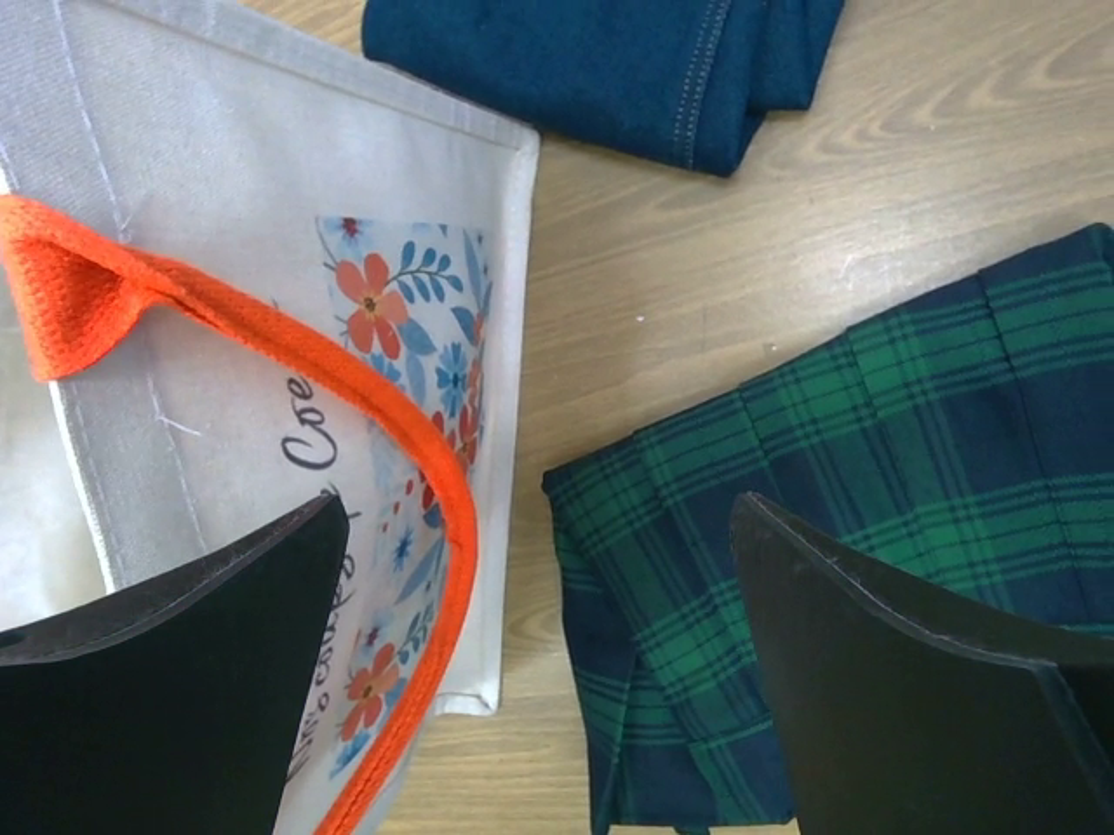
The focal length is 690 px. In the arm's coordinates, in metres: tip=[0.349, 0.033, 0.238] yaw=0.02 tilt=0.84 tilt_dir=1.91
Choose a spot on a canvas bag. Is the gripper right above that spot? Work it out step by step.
Canvas bag: pixel (206, 134)
Going straight down, the gripper lands at: (685, 426)
Error right in the picture: about -0.099 m
Error up in the picture: about 0.096 m
Picture right, in the arm's axes = (cos(yaw), sin(yaw)) = (cos(0.02), sin(0.02)) = (1.000, 0.020)
Picture up, in the arm's axes = (-sin(yaw), cos(yaw)) = (-0.020, 1.000)
Move = error right * picture right + error up * picture up = -0.099 * (1.000, 0.020) + 0.096 * (-0.020, 1.000) = (-0.101, 0.094) m
New position = tip + move = (0.349, 0.033) + (-0.101, 0.094) = (0.248, 0.127) m
Distance to move = sqrt((-0.101)^2 + 0.094^2) = 0.138 m
Lined up (within 0.02 m)? 0.138 >= 0.02, so no
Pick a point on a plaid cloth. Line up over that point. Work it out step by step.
Plaid cloth: pixel (942, 435)
Going straight down, the gripper lands at: (685, 426)
Error right in the picture: about 0.113 m
Error up in the picture: about -0.001 m
Picture right, in the arm's axes = (cos(yaw), sin(yaw)) = (cos(0.02), sin(0.02)) = (1.000, 0.020)
Picture up, in the arm's axes = (-sin(yaw), cos(yaw)) = (-0.020, 1.000)
Move = error right * picture right + error up * picture up = 0.113 * (1.000, 0.020) + (-0.001) * (-0.020, 1.000) = (0.113, 0.001) m
New position = tip + move = (0.349, 0.033) + (0.113, 0.001) = (0.462, 0.034) m
Distance to move = sqrt(0.113^2 + 0.001^2) = 0.113 m
Lined up already (within 0.02 m)? 0.113 >= 0.02, so no
